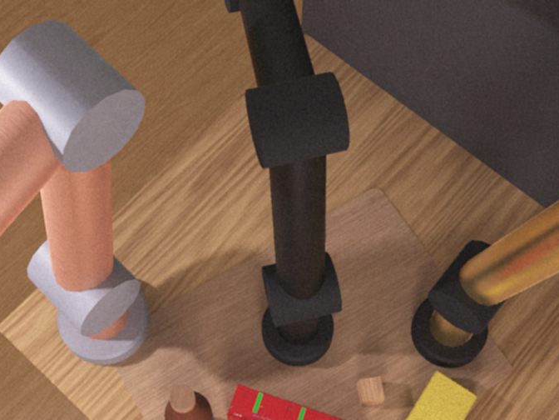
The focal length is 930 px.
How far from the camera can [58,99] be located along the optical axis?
2.703 feet

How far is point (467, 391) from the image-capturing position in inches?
50.70

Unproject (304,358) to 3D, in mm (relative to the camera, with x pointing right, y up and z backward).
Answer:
(34, -209, -1305)

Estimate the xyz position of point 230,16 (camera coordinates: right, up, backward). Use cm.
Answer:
(-13.5, 53.7, -257.2)

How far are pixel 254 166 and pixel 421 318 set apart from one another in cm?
35.8

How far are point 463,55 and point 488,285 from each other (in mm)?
382

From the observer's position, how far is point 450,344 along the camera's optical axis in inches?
51.38

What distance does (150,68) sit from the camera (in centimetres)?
249.8

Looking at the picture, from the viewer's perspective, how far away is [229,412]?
126.9 centimetres

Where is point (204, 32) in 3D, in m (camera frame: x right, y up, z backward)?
(-0.207, 0.486, -2.548)

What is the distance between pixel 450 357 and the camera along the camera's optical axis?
130.6 cm

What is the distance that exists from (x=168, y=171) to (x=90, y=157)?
1.936ft

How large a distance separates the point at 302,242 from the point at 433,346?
0.369 metres

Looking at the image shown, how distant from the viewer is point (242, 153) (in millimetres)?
1478

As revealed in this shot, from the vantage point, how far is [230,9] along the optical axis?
106.4cm

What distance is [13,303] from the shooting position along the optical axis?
7.275 ft

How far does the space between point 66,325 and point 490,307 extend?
0.591m
